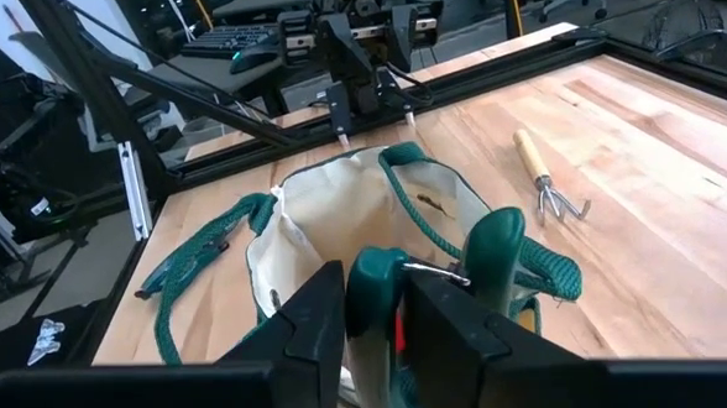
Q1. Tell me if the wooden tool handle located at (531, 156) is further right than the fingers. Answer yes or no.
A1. yes

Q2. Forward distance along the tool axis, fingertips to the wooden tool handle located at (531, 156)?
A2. 33.5 cm

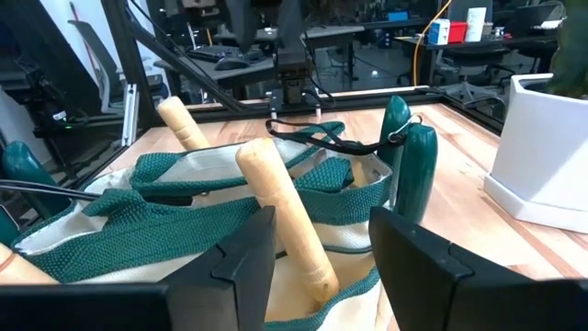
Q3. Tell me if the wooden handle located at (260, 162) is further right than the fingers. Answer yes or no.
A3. no

